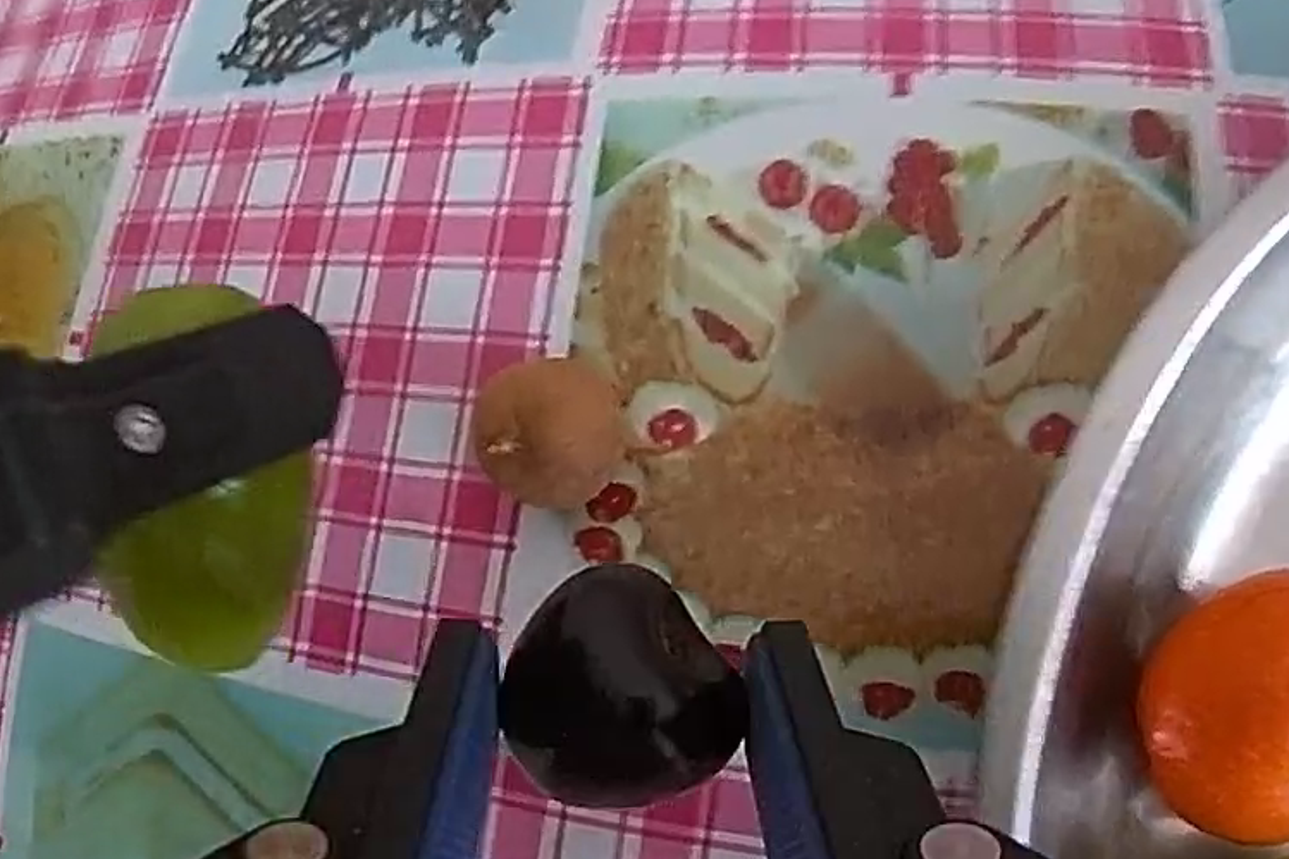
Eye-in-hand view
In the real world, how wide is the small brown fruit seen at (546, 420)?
1.0 in
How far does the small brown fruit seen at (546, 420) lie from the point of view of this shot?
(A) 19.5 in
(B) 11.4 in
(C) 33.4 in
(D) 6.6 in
(D) 6.6 in
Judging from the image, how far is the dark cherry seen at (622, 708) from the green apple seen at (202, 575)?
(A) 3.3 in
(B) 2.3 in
(B) 2.3 in
